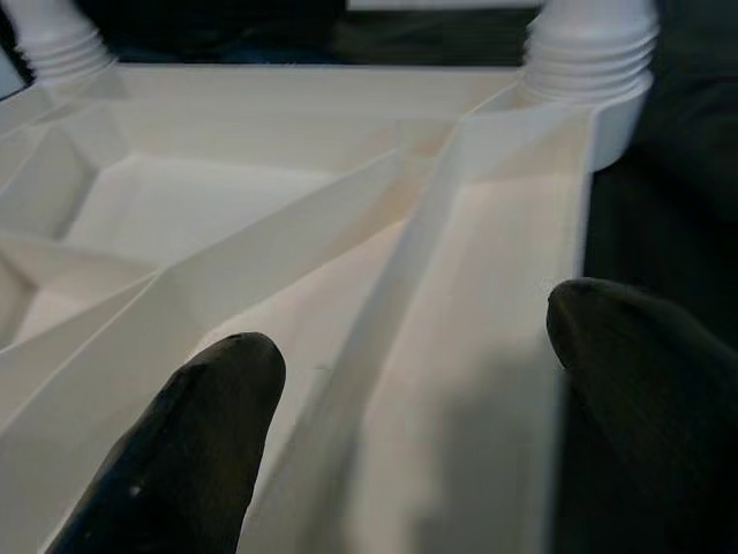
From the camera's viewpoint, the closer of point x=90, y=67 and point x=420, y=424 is point x=420, y=424.
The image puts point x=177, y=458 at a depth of 0.064 meters.
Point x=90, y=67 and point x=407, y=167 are 0.292 meters apart.
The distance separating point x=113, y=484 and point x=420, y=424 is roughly 0.099 meters.
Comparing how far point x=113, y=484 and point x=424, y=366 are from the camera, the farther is point x=424, y=366.
